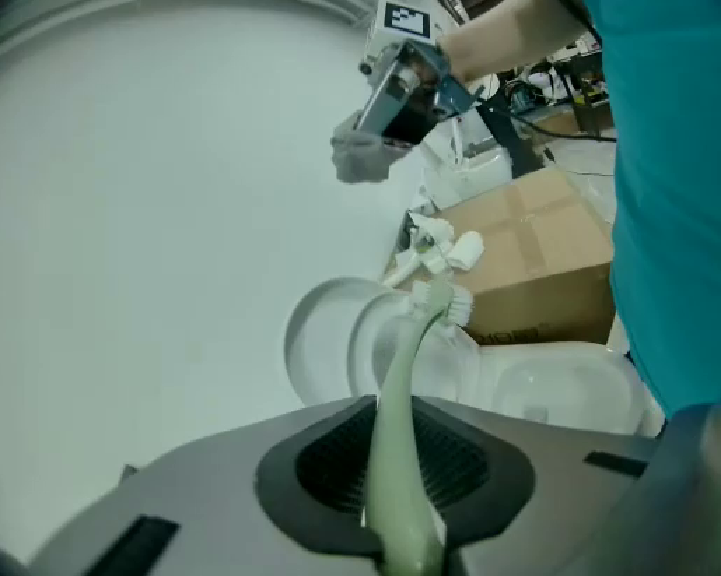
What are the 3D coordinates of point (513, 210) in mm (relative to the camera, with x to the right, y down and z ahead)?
(540, -286, 618)

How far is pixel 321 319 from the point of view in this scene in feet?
1.416

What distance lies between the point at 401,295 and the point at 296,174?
0.627m

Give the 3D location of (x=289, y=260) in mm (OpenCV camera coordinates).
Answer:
(-227, -86, 661)

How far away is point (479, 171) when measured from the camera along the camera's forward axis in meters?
1.510

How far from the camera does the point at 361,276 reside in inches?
32.35

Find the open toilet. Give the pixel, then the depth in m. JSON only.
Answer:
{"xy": [357, 353], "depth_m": 0.349}

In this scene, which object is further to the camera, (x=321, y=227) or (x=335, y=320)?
(x=321, y=227)

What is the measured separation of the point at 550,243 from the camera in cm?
43.0

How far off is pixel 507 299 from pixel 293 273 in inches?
25.07

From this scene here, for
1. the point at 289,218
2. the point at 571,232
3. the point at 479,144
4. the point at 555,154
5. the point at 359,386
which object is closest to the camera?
the point at 359,386

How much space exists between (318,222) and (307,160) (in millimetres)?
294

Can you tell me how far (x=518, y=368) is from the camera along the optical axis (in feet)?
1.735

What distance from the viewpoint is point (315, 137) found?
847 mm

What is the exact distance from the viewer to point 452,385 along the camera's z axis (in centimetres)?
51.9

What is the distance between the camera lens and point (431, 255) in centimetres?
60.0

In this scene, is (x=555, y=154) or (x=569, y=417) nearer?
(x=569, y=417)

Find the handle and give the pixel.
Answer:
[396,456]

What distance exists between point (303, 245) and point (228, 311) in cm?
31.4
